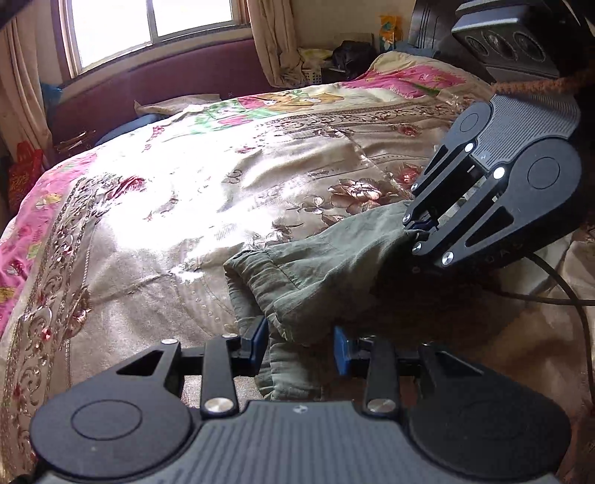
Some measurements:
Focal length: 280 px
I'd like the distance from the camera to the floral bedspread at pixel (149, 208). [centimetres]
Approx. 39.7 centimeters.

How far off is the point at (212, 92) from whoever took this picture, in centimetres?
Approx. 163.9 centimeters.

how much farther is the point at (96, 83) compared to the point at (79, 248)
[centimetres]
Approx. 87.8 centimeters.

